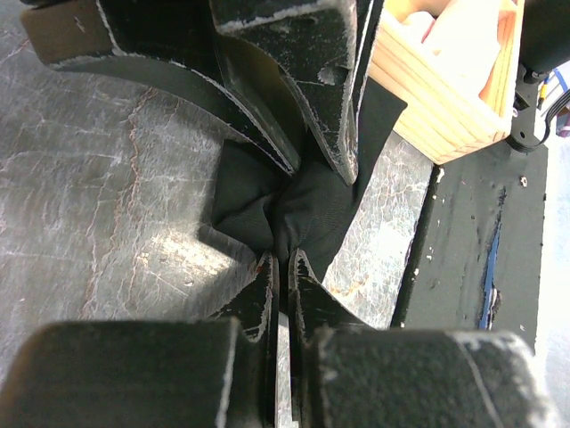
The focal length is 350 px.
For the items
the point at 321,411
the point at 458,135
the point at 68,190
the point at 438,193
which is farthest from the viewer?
the point at 438,193

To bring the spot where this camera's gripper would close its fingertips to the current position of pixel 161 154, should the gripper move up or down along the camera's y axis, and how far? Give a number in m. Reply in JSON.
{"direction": "up", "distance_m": 0.044}

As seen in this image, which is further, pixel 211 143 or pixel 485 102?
pixel 485 102

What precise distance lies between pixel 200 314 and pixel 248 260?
30 millimetres

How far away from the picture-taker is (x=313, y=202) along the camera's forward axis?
5.80 inches

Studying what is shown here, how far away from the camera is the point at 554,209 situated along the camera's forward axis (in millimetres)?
287

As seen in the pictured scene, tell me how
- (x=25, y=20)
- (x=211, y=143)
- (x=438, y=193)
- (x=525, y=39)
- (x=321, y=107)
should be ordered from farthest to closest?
(x=525, y=39) > (x=438, y=193) > (x=211, y=143) > (x=321, y=107) > (x=25, y=20)

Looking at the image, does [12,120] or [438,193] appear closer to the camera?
[12,120]

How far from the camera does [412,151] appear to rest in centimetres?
22.5

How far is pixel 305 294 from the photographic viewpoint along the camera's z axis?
95mm

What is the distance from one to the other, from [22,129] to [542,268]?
12.73 inches

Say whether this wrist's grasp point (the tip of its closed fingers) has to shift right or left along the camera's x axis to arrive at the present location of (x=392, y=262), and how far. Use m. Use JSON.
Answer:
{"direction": "right", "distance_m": 0.059}

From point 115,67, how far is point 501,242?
25.3 cm

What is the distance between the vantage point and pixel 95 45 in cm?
6.6

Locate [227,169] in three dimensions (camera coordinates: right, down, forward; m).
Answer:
(-0.028, -0.020, 0.155)

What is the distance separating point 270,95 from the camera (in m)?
0.131

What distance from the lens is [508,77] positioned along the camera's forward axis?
0.686 ft

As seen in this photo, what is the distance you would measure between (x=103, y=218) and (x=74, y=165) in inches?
0.90

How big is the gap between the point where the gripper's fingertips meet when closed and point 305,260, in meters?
0.021

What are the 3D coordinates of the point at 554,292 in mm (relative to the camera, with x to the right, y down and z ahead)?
(198, 57, 258)

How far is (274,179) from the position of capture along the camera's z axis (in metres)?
0.160

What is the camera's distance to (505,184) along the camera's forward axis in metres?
0.259

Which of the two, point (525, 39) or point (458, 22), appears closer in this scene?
point (458, 22)

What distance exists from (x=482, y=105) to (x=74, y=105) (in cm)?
19.5

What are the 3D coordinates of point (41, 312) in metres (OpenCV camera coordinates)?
(-0.083, 0.033, 0.116)

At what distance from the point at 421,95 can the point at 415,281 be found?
0.103 metres

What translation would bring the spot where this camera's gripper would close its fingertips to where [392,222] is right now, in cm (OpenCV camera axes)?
(6.1, -1.4, 5.2)
